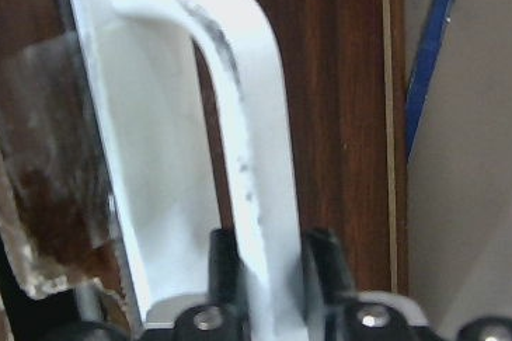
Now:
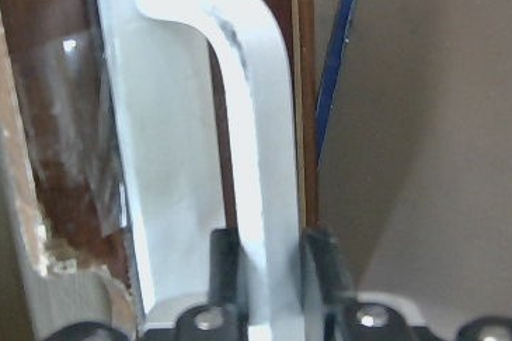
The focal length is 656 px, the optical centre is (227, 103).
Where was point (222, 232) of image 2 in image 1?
moved
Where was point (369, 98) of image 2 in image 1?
[476, 86]
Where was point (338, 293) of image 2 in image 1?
on the gripper
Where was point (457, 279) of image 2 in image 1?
out of view
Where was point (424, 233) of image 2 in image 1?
out of view
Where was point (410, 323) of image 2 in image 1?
on the gripper
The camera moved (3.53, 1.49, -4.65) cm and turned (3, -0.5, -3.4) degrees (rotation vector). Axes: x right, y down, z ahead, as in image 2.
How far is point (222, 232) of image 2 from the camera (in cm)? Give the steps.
Same point in image 1: it moved, so can't triangulate
Estimated depth ≈ 14.9 cm
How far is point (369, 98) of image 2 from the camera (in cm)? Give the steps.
Same point in image 1: (476, 86)
Lens distortion: small
Corrected for the turn = (476, 86) rotated by (-3, 0.5, 3.4) degrees = (482, 135)
Parallax in x = 482 − 369 = 113 px
Pixels from centre = 482 − 227 = 255 px
Depth = (focal length × move right − pixels from centre × move ahead) ÷ parallax = (656 × 3.53 − 255 × (-4.65)) ÷ 113 = (2315.68 − (-1185.75)) ÷ 113 = 3501.43 ÷ 113 = 31.0 cm
